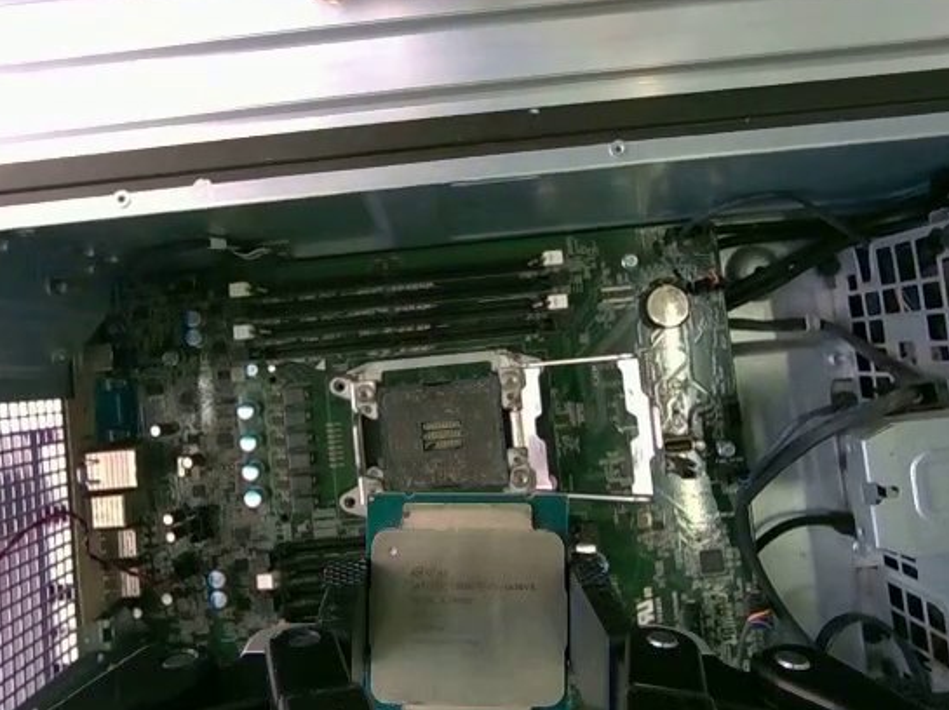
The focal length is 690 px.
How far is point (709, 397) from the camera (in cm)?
33.1
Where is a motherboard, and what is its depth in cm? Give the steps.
Position in the image: (274, 388)
Opposite edges: (80, 461), (736, 440)
Apparent size = √((736 - 80)² + (461 - 440)²) = 656 px
Real size ≈ 30.3 cm
Distance from the camera = focal length · real size / apparent size = 690 · 30.3 / 656 = 31.9 cm
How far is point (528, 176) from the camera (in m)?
0.193
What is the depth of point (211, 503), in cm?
33.1
